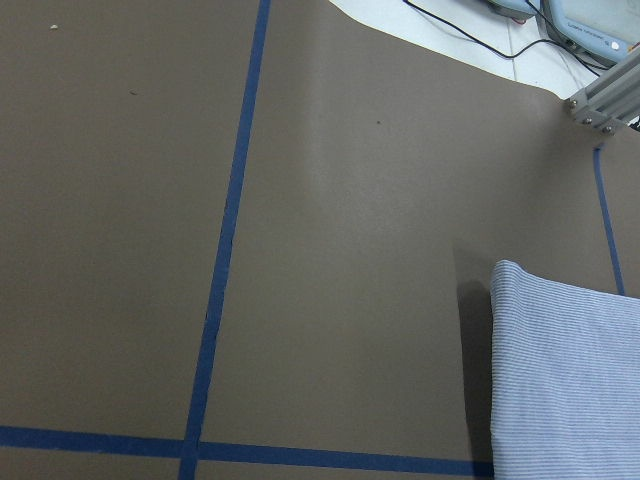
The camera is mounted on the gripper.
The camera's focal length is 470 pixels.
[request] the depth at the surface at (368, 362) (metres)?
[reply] approx. 0.340 metres
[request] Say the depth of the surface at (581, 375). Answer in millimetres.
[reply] approx. 398 millimetres
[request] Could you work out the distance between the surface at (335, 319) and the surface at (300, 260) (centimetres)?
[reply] approx. 5.1 centimetres
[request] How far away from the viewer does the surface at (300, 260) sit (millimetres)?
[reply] approx. 350 millimetres
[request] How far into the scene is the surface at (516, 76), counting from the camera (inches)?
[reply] approx. 28.2 inches
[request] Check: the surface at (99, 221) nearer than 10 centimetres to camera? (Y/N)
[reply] N
